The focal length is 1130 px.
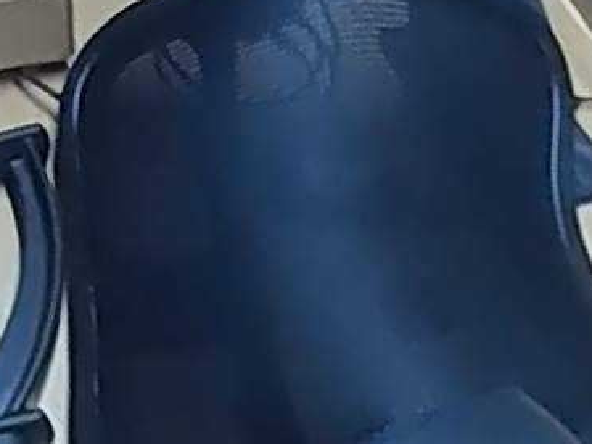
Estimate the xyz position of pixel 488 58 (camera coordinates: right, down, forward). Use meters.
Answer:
(0.140, -0.121, 0.847)

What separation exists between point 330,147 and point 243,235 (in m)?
0.115

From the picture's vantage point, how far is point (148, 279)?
0.740 metres

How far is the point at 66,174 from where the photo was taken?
0.793m

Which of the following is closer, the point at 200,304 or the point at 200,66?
the point at 200,304

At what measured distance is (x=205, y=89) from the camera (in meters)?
0.843

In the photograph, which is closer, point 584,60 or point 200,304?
point 200,304

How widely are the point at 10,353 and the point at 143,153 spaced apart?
0.576 feet

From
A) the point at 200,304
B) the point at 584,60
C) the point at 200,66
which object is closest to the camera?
the point at 200,304

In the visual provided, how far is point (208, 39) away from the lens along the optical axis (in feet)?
2.782

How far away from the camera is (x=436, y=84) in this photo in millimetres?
857

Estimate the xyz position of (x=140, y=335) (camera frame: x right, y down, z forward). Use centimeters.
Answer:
(-10.0, 7.2, 71.8)

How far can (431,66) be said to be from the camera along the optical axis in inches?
33.87

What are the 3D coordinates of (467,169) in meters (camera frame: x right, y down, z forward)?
(0.120, -0.038, 0.823)

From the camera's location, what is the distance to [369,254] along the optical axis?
2.489 feet

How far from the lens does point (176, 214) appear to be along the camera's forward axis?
2.517 ft

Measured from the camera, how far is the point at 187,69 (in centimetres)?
83.5

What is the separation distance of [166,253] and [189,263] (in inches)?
0.69

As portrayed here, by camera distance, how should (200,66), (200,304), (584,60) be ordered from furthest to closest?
(584,60), (200,66), (200,304)

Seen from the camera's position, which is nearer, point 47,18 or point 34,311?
point 34,311

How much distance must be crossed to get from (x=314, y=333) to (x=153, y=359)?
102 millimetres

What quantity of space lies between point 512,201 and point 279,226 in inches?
6.56

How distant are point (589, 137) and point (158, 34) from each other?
1.134 ft
